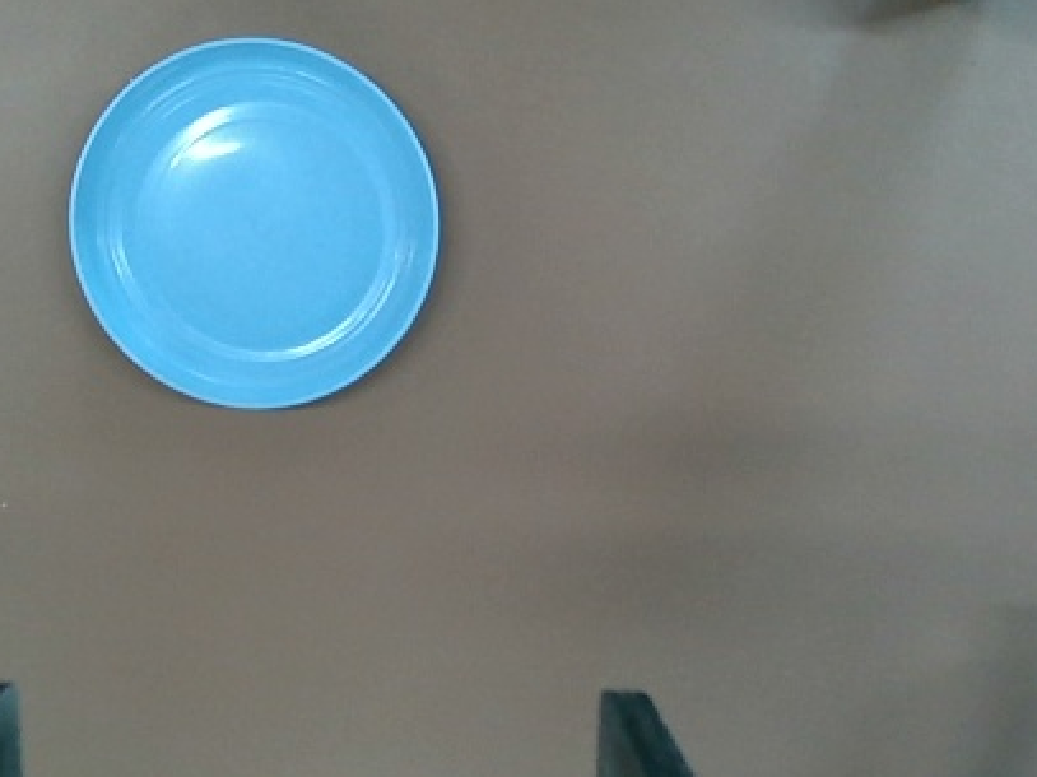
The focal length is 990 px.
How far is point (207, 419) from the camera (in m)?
0.571
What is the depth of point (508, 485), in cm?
57.8
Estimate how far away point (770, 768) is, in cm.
60.6
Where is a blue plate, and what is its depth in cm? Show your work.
Location: (256, 205)
Opposite edges: (253, 39), (253, 406)
Apparent size = 406 - 39 = 367 px
Physical size ≈ 20.0 cm
Distance = focal length * physical size / apparent size = 990 * 20.0 / 367 = 54.0 cm
